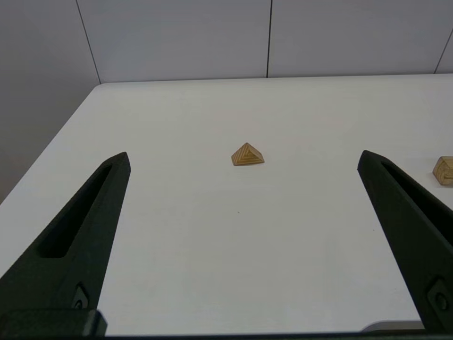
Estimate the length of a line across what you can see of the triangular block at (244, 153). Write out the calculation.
Actual size ≈ 4.2 cm
Edges: (232, 155), (259, 152)
Apparent size = √((259 − 232)² + (155 − 152)²) = 27 px
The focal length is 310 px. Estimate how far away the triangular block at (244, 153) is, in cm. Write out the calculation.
Depth = focal length × actual size / apparent size = 310 × 4.2 / 27 = 48.2 cm
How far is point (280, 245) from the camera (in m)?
0.35
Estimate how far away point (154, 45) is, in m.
0.67
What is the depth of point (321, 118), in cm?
56.3
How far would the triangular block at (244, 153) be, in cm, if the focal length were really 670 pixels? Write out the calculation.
Depth = focal length × actual size / apparent size = 670 × 4.2 / 27 = 104.2 cm
